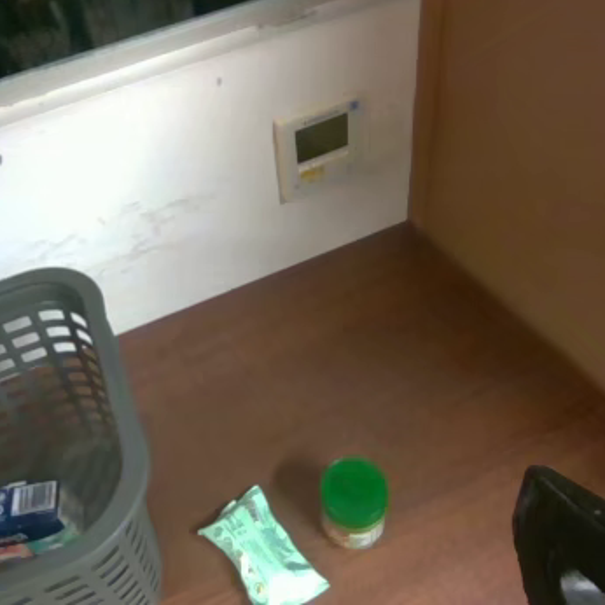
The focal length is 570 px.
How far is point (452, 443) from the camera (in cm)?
66.4
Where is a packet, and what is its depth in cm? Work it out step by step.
Location: (263, 544)
Edges: (240, 573), (290, 537)
Span in pixels = sqrt((290 - 240)**2 + (573 - 537)**2) = 62 px
Physical span ~ 6.7 cm
Depth = focal length * physical span / span in pixels = 570 * 6.7 / 62 = 61.6 cm
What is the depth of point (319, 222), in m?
0.878
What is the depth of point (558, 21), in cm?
57.2
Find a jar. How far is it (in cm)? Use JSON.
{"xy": [352, 502], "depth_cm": 54.8}
